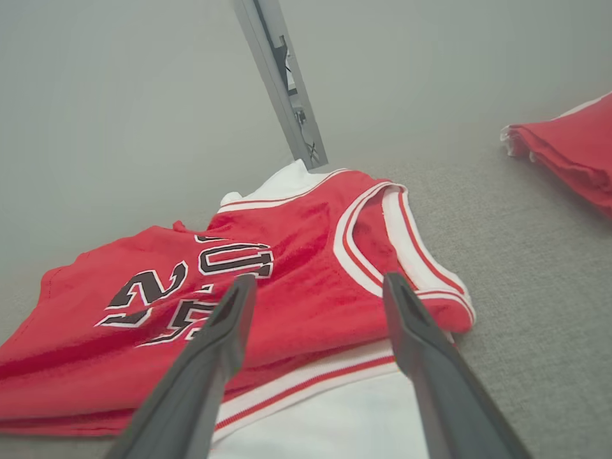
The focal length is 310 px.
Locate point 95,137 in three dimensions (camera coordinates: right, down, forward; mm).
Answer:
(-440, -193, 659)

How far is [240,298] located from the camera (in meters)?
0.089

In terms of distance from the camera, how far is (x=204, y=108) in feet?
2.084

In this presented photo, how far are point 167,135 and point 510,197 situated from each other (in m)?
0.643

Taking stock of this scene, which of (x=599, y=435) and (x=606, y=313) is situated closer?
(x=599, y=435)

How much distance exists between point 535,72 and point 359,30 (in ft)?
1.159

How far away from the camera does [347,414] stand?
142 mm

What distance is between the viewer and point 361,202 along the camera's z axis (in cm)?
25.2

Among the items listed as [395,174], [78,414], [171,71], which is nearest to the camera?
[78,414]

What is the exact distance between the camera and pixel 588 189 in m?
0.182

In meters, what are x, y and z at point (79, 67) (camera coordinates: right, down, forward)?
(-0.426, -0.305, 0.585)

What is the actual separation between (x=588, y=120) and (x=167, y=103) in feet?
2.146

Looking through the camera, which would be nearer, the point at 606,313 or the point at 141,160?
the point at 606,313

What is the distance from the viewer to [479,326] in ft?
0.515

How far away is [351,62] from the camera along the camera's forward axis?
23.26 inches

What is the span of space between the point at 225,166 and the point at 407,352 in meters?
0.678

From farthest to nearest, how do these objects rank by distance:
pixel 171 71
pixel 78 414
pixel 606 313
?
pixel 171 71
pixel 78 414
pixel 606 313

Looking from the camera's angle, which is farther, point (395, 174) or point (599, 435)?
point (395, 174)

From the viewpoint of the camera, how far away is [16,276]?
48.0cm

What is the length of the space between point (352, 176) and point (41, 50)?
2.141ft

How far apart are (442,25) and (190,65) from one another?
1.527 ft

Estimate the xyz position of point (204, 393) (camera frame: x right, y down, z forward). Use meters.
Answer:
(-0.021, 0.034, 0.065)

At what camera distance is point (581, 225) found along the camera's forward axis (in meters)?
0.184
